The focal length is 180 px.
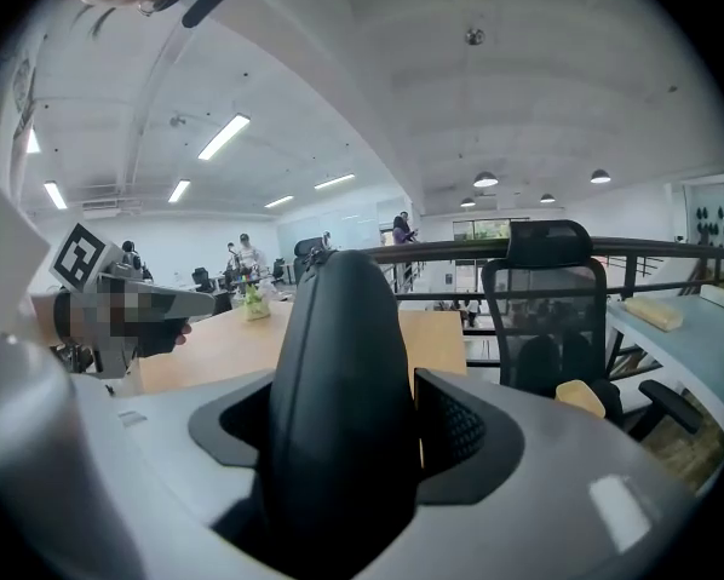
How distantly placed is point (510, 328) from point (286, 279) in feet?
20.783

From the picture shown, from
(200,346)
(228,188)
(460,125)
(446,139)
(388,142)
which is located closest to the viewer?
(200,346)

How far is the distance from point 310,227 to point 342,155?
2.404 meters

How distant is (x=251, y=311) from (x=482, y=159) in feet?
18.036

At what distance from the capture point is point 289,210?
18.521 feet

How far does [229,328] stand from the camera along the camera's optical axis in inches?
27.22

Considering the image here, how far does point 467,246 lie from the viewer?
2.201 ft

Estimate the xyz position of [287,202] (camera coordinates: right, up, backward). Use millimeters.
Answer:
(-2515, 2952, -5491)

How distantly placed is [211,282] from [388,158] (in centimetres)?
531.4

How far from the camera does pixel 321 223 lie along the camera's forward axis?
533.9cm

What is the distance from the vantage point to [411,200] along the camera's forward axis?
4.279 m

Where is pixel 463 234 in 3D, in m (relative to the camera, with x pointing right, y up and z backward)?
(3.532, 1.901, -5.742)

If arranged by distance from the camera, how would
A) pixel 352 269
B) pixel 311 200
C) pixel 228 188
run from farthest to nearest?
pixel 311 200 > pixel 228 188 > pixel 352 269

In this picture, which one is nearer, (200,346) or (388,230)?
(200,346)

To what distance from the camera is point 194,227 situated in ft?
12.753

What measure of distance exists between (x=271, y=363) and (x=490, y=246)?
85.9cm

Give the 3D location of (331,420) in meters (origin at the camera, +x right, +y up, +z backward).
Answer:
(-0.012, -0.055, -0.067)

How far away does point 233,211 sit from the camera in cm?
473.7

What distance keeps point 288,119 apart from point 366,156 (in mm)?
2111

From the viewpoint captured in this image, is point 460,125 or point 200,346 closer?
point 200,346

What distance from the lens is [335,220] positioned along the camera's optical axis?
5211 mm

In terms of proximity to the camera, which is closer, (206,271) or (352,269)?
(352,269)

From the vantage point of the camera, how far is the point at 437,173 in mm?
4279
